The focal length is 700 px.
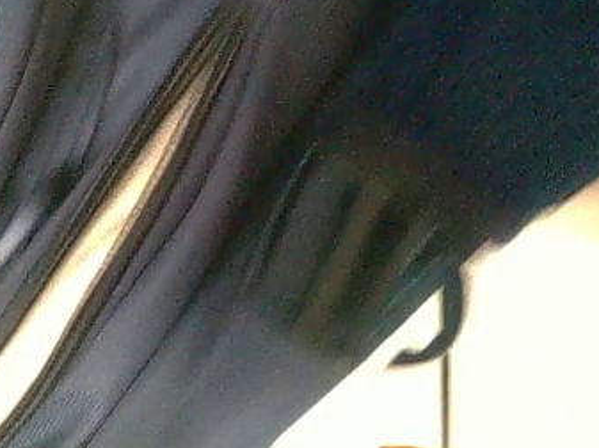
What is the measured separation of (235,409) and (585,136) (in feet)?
0.30

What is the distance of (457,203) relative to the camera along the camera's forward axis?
0.14 meters

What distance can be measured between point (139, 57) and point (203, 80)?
22mm

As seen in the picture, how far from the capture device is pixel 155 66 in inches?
6.16

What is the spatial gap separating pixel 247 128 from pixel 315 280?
3.4 centimetres

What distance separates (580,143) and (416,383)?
55 millimetres

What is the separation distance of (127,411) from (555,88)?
11.5 cm

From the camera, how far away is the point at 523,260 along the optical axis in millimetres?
135

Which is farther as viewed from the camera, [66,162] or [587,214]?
[66,162]

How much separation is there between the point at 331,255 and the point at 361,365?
2.5 centimetres

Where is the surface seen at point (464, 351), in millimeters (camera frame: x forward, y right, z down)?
(141, 32, 25)

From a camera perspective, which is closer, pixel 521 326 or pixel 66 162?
pixel 521 326

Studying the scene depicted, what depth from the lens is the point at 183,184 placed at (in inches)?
5.95

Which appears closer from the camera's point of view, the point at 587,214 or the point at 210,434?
the point at 587,214

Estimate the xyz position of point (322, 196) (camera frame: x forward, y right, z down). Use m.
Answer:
(0.142, 0.004, -0.005)

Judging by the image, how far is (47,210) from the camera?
0.17 meters

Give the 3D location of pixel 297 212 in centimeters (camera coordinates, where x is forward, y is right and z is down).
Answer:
(14.5, -0.1, -0.2)

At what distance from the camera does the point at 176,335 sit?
0.514 ft

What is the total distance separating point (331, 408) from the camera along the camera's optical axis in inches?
6.15

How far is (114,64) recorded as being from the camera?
0.16 metres

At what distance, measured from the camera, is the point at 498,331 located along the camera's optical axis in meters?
0.14
